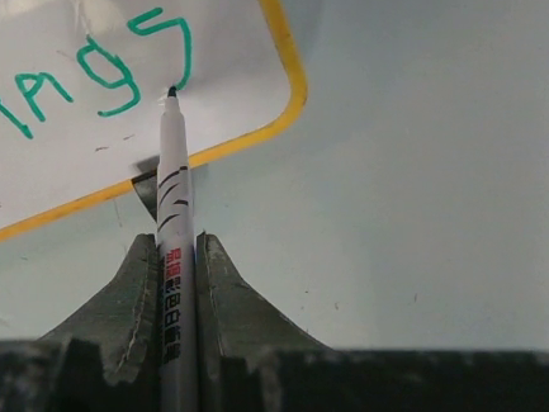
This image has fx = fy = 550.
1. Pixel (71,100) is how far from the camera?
about 16.9 centimeters
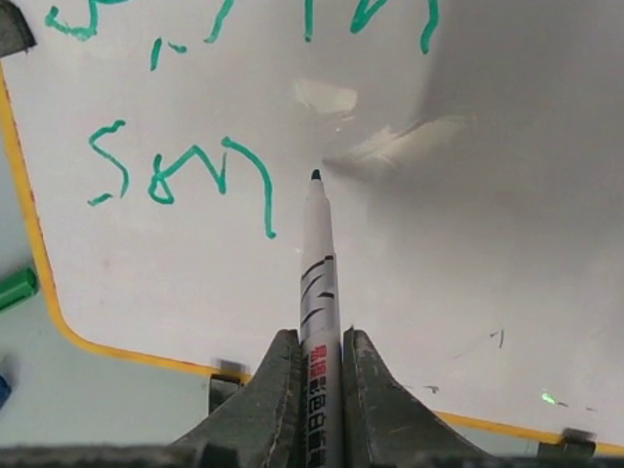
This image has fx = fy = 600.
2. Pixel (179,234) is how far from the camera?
about 22.6 centimeters
